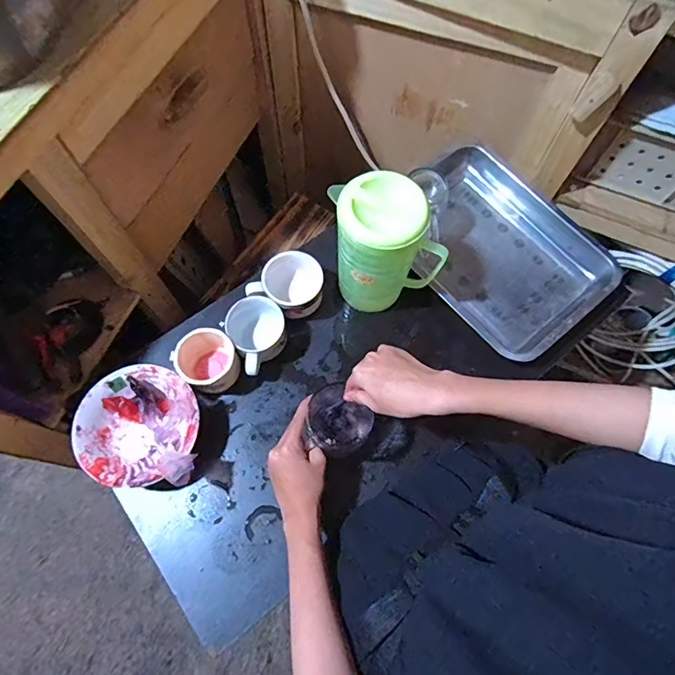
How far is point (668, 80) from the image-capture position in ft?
2.558

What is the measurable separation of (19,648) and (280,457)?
3.809 ft

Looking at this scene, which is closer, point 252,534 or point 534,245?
point 252,534

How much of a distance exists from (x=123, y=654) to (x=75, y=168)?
1.169 meters

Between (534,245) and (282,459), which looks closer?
(282,459)

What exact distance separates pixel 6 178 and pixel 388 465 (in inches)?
21.87

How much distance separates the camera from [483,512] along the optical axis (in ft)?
1.283

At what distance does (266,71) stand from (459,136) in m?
0.386

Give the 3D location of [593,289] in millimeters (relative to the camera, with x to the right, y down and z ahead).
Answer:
(403, -75, 714)

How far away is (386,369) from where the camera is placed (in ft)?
1.526

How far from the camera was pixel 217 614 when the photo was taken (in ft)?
1.811

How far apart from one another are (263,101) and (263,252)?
317 mm

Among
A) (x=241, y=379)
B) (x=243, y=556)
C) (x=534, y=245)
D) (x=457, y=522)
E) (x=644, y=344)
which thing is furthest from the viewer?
(x=644, y=344)

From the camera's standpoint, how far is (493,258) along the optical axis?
2.457ft

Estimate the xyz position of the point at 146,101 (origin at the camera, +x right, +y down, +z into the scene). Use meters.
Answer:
(-0.261, -0.323, 0.620)

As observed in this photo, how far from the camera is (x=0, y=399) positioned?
0.643 metres

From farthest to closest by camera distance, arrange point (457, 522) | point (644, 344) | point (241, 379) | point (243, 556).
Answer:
point (644, 344)
point (241, 379)
point (243, 556)
point (457, 522)

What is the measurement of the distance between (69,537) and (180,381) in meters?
0.940

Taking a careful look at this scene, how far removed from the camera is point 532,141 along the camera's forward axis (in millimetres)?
789

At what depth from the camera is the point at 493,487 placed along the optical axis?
40.8 cm

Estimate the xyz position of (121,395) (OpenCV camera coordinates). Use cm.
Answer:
(-29.2, 7.8, 61.2)

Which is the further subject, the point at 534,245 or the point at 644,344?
the point at 644,344

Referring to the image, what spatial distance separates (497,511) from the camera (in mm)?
385
